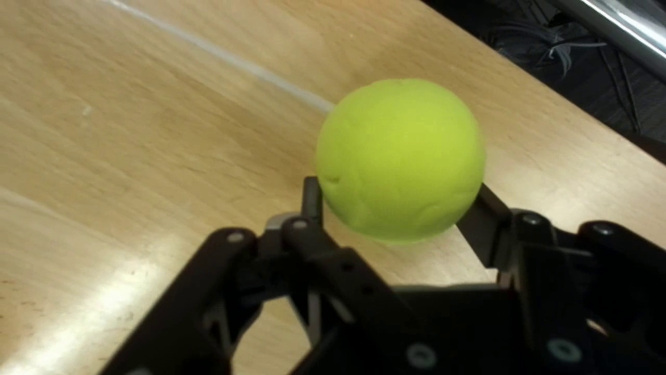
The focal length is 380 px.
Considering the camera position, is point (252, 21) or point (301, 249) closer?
point (301, 249)

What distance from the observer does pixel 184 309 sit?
8.5 cm

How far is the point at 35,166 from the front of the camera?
0.17 meters

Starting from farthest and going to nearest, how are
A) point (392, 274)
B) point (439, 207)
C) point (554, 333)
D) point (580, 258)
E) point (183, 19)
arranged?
point (392, 274) > point (183, 19) > point (439, 207) > point (580, 258) > point (554, 333)

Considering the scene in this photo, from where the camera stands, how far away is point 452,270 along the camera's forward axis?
18.7cm

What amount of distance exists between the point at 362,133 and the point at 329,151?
1.6cm

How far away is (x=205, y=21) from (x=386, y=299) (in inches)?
5.44

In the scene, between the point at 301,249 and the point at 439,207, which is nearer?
the point at 301,249

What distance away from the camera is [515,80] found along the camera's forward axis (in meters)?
0.17

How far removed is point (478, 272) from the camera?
0.621 ft

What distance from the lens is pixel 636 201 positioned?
0.586 feet

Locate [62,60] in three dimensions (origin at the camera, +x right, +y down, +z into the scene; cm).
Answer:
(-11.6, -5.5, 16.3)

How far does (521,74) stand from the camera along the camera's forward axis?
6.48 inches

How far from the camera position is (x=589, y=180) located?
0.18 m

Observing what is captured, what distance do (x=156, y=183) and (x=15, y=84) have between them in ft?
0.23

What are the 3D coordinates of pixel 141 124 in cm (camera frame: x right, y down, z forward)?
(-8.6, -2.9, 17.0)

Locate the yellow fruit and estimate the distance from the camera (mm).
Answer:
[400,159], 126 mm

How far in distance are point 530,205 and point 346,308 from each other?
0.442 ft
